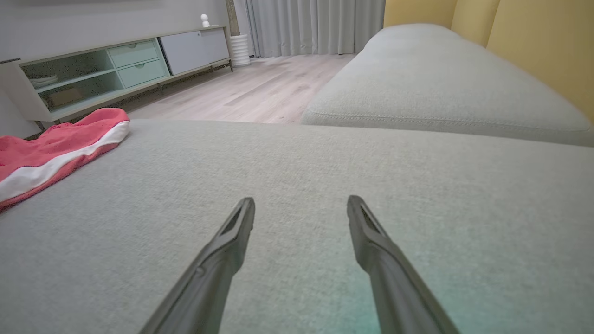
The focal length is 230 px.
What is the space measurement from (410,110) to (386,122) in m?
0.048

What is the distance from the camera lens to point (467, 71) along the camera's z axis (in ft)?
1.708

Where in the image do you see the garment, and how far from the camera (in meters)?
[47, 148], 0.287 meters

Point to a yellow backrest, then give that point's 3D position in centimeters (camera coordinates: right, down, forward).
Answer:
(534, 36), at (72.9, -45.6, 64.9)

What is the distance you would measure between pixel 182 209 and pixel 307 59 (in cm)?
341.0

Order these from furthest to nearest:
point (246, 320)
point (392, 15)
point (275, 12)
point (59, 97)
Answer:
point (275, 12) → point (392, 15) → point (59, 97) → point (246, 320)

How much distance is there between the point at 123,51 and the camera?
66.18 inches

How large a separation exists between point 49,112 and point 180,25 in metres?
1.656

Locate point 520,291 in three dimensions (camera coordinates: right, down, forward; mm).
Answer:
(116, 55, 112)

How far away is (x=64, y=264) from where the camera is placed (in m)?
0.158

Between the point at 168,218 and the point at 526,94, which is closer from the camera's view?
the point at 168,218

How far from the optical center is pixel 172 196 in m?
0.203

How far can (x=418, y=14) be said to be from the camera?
6.671 feet

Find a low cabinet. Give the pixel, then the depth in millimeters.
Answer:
[116,65], 1659 millimeters

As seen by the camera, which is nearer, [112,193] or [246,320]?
[246,320]

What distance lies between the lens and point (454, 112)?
40.4 centimetres

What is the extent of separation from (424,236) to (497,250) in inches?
1.61

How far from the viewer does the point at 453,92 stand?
438 millimetres

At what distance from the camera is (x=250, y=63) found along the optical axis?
10.551ft

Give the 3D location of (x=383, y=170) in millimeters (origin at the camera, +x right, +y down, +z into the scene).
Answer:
(78, -13, 206)
